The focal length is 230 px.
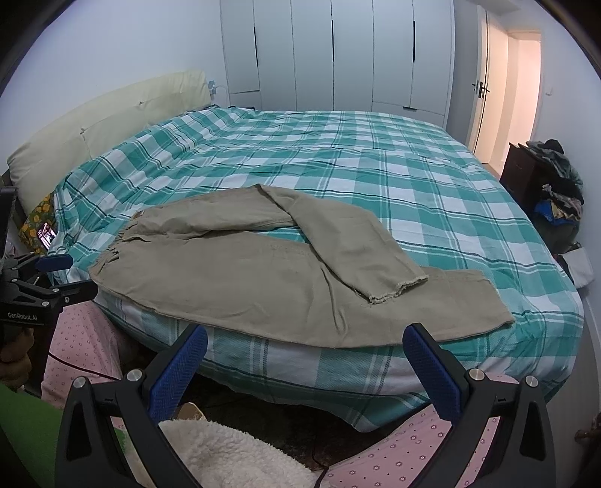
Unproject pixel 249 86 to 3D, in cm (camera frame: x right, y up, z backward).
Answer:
(-58.6, 185.3, -193.9)

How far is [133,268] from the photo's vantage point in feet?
1.359

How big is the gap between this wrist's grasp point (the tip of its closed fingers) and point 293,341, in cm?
19.3

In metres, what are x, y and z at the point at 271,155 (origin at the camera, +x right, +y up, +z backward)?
(-0.131, 0.411, -0.855)

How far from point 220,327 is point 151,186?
0.737 meters

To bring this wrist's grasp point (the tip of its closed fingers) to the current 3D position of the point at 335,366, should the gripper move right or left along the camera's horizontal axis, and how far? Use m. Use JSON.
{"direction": "right", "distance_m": 0.043}

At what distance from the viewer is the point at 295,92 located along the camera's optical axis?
6.362 feet

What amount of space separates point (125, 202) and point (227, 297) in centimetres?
69.8

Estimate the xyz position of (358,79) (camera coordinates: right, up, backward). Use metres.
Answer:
(0.531, 1.736, -1.708)

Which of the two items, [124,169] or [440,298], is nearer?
[440,298]

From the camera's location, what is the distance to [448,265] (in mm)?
412

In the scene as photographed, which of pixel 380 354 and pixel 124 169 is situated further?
pixel 124 169

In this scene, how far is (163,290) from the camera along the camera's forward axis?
37.5 centimetres

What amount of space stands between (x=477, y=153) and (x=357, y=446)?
9.435ft

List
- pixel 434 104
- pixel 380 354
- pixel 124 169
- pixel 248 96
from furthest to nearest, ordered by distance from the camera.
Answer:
pixel 248 96
pixel 434 104
pixel 124 169
pixel 380 354

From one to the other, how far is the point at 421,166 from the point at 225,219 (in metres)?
0.711

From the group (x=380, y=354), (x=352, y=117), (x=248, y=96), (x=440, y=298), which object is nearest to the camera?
(x=380, y=354)

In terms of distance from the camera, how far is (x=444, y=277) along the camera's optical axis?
15.01 inches

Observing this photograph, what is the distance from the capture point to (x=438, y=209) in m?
0.552

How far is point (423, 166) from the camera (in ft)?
2.428

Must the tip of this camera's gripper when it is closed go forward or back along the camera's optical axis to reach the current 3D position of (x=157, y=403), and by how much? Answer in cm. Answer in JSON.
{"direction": "back", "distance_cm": 6.8}

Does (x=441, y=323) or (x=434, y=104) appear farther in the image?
(x=434, y=104)

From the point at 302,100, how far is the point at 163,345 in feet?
8.024

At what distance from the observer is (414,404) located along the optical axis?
0.927ft

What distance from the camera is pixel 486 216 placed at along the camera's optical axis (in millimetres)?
514

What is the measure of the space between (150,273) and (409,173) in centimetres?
80.8

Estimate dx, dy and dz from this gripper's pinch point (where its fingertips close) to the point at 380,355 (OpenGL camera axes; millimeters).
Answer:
(105, -99, -160)
